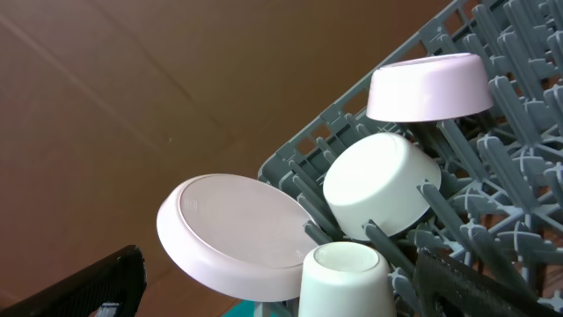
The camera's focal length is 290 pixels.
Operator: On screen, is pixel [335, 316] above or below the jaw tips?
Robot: Pixel [335, 316] appears below the jaw tips in the photo.
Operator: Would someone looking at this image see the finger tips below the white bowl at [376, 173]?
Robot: Yes.
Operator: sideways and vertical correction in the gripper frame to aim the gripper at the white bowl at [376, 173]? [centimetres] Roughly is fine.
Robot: Move the gripper 9 cm to the right and 5 cm down.
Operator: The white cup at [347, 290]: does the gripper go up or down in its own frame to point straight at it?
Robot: For pointing at the white cup at [347, 290], the required vertical shift in the tool frame is down.
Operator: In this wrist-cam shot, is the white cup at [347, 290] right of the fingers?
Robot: Yes
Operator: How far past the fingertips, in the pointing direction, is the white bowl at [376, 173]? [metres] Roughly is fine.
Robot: Close to 0.16 m.
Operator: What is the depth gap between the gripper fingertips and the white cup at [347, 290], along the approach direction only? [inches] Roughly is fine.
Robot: That'd be 2 in.
